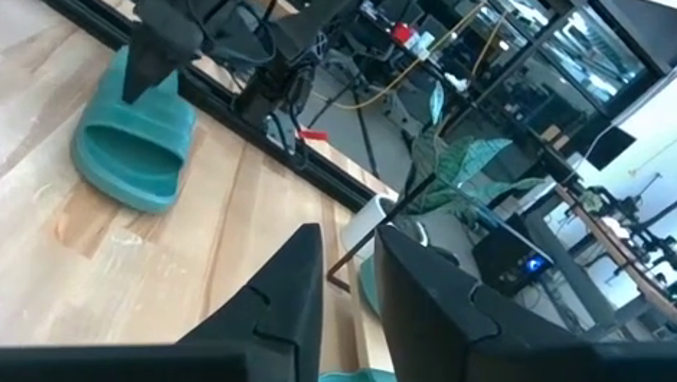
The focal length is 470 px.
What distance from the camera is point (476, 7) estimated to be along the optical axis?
15.094ft

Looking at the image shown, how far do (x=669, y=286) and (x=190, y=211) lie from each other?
11.870 feet

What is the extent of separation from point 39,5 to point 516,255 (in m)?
3.407

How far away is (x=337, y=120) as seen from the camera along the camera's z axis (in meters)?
3.750

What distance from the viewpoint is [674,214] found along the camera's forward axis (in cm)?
362.7

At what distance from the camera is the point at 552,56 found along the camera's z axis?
4.705m

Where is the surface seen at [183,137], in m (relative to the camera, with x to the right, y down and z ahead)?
(-0.155, -0.053, 0.460)

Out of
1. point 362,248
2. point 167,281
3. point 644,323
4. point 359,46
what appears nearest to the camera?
point 167,281

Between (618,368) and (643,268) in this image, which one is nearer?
(618,368)

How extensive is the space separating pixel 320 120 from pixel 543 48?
2.638m

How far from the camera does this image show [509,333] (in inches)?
2.54

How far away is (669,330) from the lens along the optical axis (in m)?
3.091

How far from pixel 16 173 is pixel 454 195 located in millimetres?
462

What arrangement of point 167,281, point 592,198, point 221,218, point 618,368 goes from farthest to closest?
point 592,198 > point 221,218 > point 167,281 > point 618,368

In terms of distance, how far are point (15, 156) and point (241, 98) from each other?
13.05 inches

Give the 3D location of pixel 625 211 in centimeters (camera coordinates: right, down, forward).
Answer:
(208.6, 14.1, 352.8)

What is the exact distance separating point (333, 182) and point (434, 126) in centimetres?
19.5

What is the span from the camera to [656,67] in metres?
4.654

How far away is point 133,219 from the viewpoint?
0.408 meters

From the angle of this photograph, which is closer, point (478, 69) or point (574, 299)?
point (574, 299)

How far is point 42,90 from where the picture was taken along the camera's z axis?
439 millimetres

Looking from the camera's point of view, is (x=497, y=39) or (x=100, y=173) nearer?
(x=100, y=173)

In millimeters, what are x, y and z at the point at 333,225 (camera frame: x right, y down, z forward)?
(-8, 47, 665)
